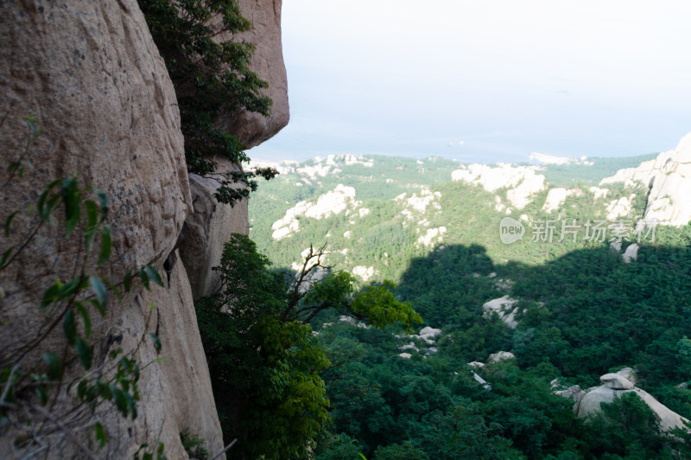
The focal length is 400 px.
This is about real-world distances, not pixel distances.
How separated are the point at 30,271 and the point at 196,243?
3.92 metres

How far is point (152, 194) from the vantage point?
2.72 m

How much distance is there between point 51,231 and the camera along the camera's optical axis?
1.92 metres

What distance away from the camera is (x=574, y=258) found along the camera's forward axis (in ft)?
107

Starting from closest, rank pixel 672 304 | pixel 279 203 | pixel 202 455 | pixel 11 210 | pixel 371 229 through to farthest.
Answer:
pixel 11 210 → pixel 202 455 → pixel 672 304 → pixel 371 229 → pixel 279 203

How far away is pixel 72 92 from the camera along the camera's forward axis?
206cm

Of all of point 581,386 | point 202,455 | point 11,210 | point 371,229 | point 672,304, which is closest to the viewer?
point 11,210

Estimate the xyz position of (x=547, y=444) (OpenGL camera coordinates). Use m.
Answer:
(6.58, -7.01, -13.00)

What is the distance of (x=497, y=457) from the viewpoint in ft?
30.4

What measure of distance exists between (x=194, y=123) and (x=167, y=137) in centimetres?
243

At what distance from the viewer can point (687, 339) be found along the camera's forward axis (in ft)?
58.7

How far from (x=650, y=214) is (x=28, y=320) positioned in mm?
38539

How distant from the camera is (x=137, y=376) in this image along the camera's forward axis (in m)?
1.36

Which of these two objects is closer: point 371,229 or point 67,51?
point 67,51

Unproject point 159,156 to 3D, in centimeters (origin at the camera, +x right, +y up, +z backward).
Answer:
(-136, 54, -292)

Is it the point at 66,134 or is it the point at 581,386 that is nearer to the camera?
the point at 66,134

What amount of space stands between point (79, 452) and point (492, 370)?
18960 mm

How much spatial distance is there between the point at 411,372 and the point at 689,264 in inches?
798

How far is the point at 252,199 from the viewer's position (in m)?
70.9

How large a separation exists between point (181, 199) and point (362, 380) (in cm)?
1188

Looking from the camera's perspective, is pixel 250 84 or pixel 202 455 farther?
pixel 250 84

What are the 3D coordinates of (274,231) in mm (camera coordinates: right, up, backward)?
(-9577, -174, -53531)

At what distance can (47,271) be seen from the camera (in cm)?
192
